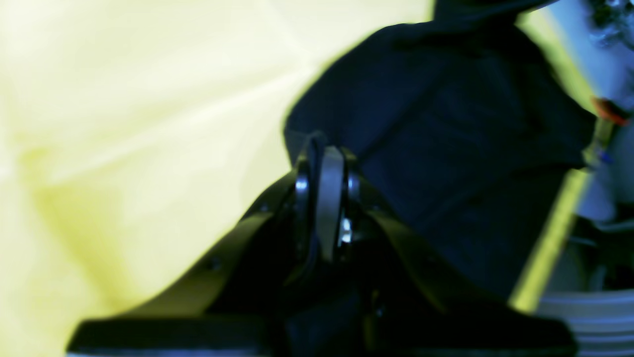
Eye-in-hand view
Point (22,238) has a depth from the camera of 0.15 metres.
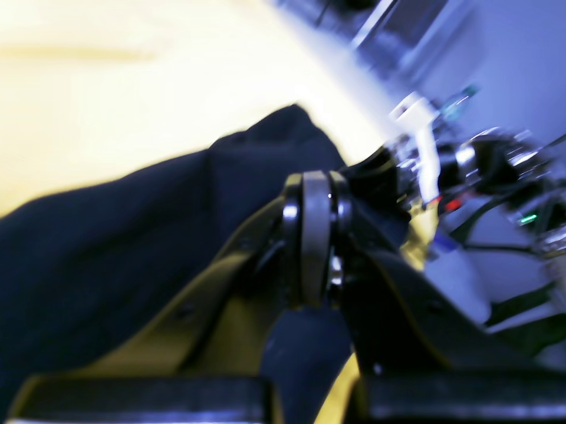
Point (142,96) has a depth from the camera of 0.28 metres.
